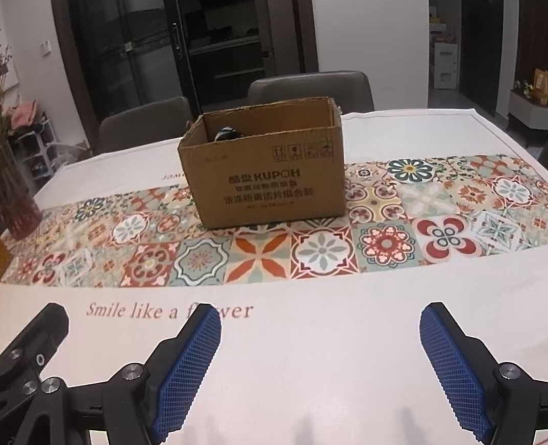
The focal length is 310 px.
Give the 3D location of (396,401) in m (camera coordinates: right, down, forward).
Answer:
(0.114, 0.177, 0.256)

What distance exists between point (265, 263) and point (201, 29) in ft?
13.122

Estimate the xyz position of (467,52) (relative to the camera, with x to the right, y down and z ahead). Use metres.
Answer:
(2.131, -1.982, 2.711)

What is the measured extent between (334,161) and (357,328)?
226 mm

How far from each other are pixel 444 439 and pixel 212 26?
4259 mm

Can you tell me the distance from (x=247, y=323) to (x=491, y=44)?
335.1 centimetres

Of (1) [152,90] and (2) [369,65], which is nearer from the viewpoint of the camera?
(2) [369,65]

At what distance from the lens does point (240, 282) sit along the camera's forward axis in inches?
16.68

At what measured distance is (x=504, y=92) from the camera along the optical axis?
2.126m

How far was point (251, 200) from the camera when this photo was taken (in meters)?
0.480

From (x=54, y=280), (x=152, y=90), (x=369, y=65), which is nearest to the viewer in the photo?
(x=54, y=280)

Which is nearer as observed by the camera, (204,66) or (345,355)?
(345,355)

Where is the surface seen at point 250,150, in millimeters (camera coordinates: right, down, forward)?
(-33, -98, 425)

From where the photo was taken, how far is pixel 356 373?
0.291 m

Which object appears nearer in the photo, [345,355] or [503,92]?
[345,355]

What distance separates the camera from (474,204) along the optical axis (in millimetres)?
454

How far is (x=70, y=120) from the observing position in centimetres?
178.9

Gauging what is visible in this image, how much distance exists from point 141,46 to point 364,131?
5.257 ft

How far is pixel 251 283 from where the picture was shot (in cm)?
42.0

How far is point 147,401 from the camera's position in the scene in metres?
0.072

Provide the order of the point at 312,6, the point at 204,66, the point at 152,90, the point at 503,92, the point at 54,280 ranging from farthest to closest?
the point at 204,66, the point at 503,92, the point at 152,90, the point at 312,6, the point at 54,280

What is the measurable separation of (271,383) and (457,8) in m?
4.152

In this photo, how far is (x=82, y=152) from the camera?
1807 millimetres
